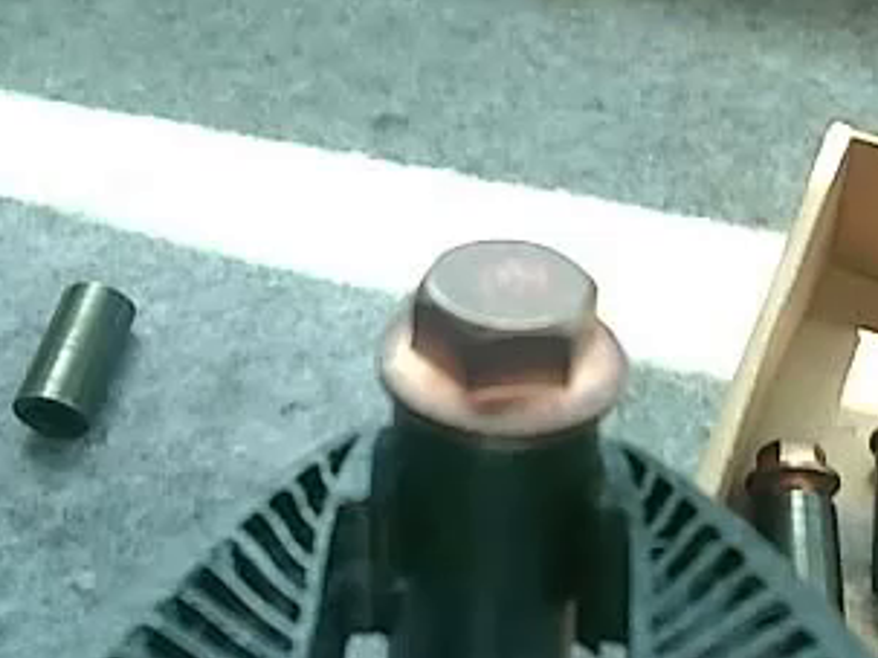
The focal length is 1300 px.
Prompt: Looking at this photo, which side of the loose sleeve near 79,360 holds the dark sleeve near 502,508, left or right?
Response: Right

Prompt: Suppose the loose sleeve near 79,360 were placed in the dark sleeve near 502,508's spot. Would it appear smaller in the camera image than it does now?
Response: No

Prompt: To push the dark sleeve near 502,508 closer to the loose sleeve near 79,360, which way in the camera image should the gripper shove it, right or left?
Response: Left

Prompt: If someone denied that the loose sleeve near 79,360 is nearer the camera than the dark sleeve near 502,508, would they be right or wrong?
Response: Right

